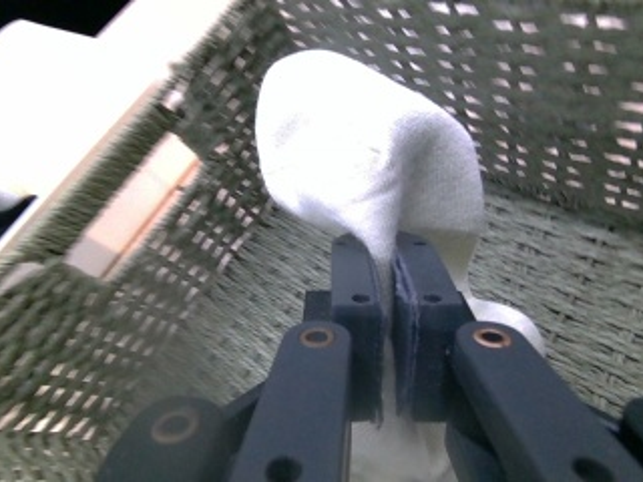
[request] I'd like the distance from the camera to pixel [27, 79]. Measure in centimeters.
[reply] 47.9 centimeters
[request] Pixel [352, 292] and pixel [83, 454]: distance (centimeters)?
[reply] 23.7 centimeters
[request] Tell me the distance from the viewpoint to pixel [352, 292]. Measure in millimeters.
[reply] 79 millimeters
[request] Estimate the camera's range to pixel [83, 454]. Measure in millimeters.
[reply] 242 millimeters
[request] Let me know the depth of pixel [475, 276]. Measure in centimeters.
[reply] 22.3 centimeters
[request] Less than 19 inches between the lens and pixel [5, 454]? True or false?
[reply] true
